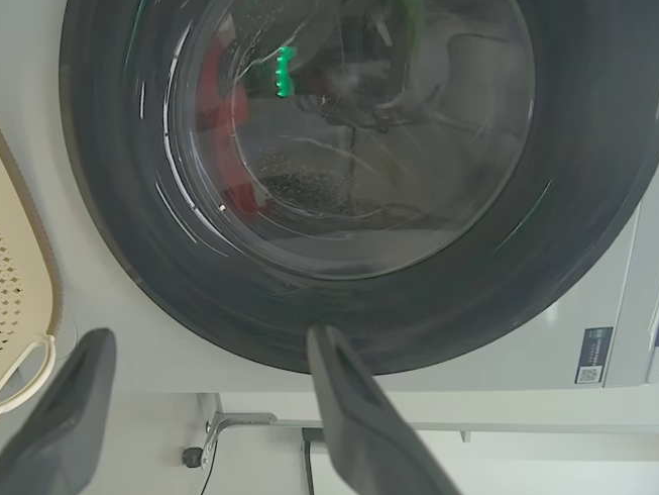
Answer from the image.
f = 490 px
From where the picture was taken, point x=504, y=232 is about 448 mm away.
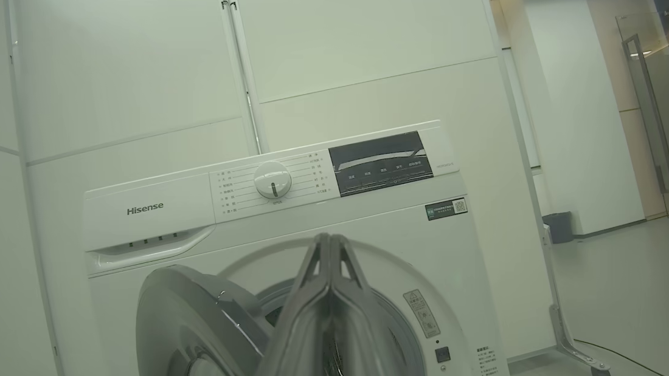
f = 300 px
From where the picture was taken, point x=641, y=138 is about 2478 mm away.
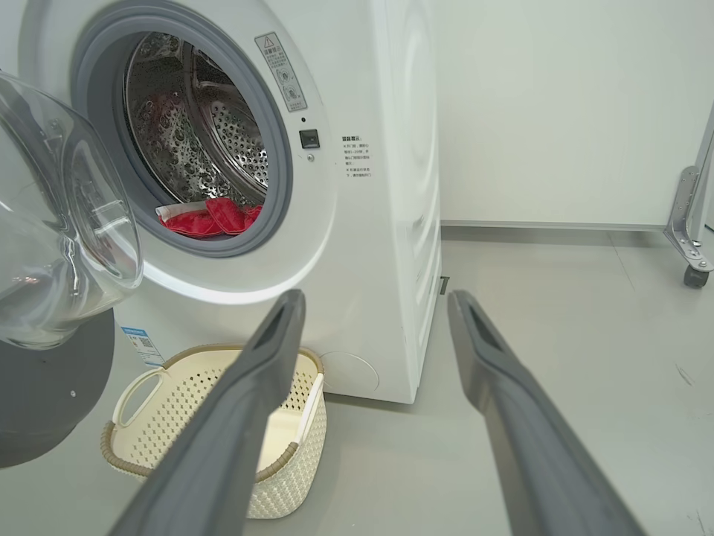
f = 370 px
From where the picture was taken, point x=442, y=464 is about 493 mm away.
